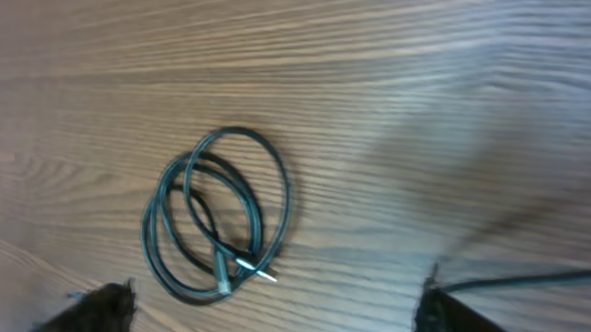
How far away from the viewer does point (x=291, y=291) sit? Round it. 25 centimeters.
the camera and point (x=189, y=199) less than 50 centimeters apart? Yes.
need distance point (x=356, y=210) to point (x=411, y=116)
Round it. 6 centimeters.
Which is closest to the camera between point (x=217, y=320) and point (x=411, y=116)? Point (x=411, y=116).
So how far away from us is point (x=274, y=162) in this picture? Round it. 24 centimeters.
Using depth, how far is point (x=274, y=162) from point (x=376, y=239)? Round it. 8 centimeters.
